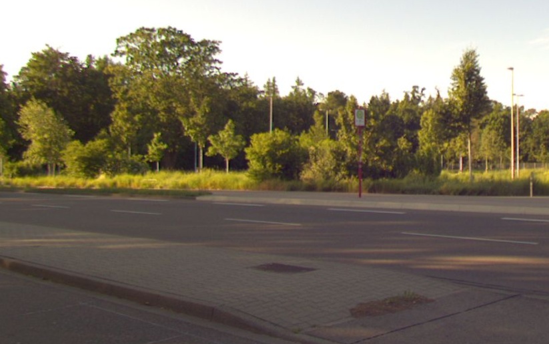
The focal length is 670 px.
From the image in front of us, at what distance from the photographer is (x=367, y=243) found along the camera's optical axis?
11.7 metres

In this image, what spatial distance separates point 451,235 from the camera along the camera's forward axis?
12.3 meters

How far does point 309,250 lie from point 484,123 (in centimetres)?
2013

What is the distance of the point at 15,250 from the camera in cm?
1183

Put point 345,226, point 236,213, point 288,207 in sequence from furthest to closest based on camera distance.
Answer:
1. point 288,207
2. point 236,213
3. point 345,226

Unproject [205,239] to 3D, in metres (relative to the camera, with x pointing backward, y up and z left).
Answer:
(-13.61, -1.27, 1.30)

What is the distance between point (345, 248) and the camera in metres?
11.3

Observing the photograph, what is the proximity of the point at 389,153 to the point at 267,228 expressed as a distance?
1791cm

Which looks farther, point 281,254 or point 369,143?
point 369,143

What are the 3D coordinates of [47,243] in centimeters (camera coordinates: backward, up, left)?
(-1265, -121, 388)

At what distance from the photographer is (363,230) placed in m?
13.7

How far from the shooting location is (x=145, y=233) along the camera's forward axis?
15.1 m

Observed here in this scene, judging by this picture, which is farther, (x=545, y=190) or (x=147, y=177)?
(x=147, y=177)

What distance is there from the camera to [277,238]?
42.6ft

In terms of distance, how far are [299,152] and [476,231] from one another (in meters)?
23.8

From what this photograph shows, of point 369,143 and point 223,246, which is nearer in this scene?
point 223,246

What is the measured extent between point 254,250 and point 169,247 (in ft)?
4.54

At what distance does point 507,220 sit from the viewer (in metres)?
15.0

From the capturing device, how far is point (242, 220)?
17306 millimetres

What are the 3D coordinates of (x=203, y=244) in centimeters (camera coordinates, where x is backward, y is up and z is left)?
(-1250, -127, 122)

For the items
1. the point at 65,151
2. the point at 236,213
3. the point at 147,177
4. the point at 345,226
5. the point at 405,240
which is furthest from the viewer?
the point at 65,151

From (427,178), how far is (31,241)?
20783 mm

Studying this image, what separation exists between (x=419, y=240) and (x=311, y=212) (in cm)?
798
